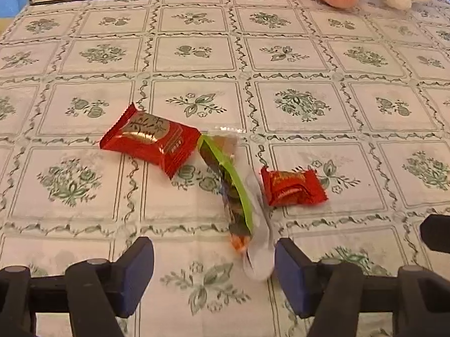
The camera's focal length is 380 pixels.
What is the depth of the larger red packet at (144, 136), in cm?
29.4
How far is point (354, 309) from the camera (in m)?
0.074
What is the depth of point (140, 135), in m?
0.270
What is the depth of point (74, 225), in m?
0.244
